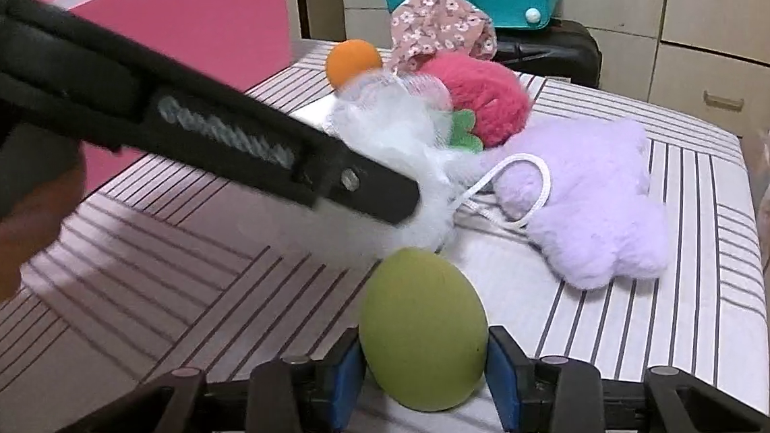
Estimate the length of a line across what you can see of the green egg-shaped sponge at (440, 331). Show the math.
Real size ≈ 3.4 cm
Edges: (359, 323), (486, 336)
Apparent size = √((486 - 359)² + (336 - 323)²) = 128 px
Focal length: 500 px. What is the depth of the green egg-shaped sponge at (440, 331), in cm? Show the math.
Depth = focal length × real size / apparent size = 500 × 3.4 / 128 = 13.3 cm
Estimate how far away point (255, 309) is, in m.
0.192
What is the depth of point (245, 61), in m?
0.347
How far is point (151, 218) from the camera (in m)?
0.238
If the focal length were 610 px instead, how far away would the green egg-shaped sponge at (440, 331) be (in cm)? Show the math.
Depth = focal length × real size / apparent size = 610 × 3.4 / 128 = 16.2 cm
